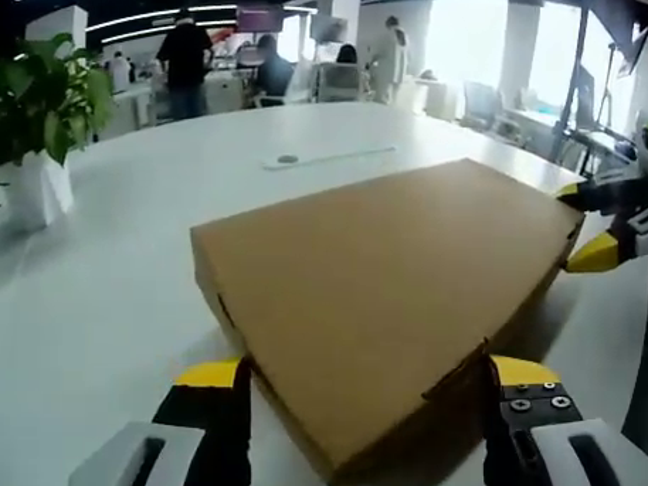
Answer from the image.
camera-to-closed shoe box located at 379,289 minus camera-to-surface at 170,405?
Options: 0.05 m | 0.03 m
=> 0.05 m
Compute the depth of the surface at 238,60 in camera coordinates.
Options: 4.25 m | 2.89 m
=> 2.89 m
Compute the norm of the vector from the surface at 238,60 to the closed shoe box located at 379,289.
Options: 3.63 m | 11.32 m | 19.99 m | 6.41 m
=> 3.63 m
